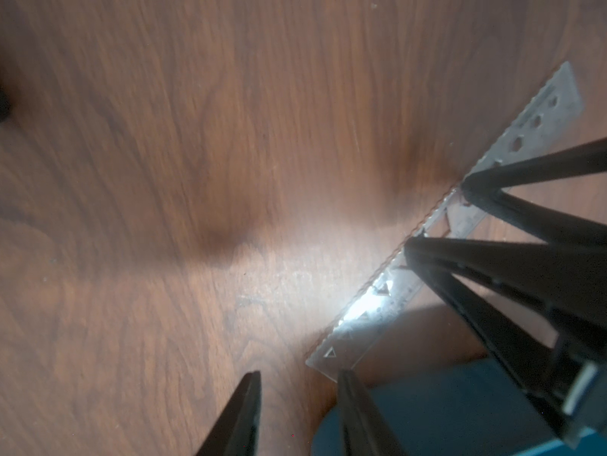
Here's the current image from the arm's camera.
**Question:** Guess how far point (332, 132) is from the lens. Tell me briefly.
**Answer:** About 12.2cm.

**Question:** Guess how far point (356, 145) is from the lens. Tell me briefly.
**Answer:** About 12.7cm.

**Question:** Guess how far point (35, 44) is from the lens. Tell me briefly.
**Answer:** About 8.9cm.

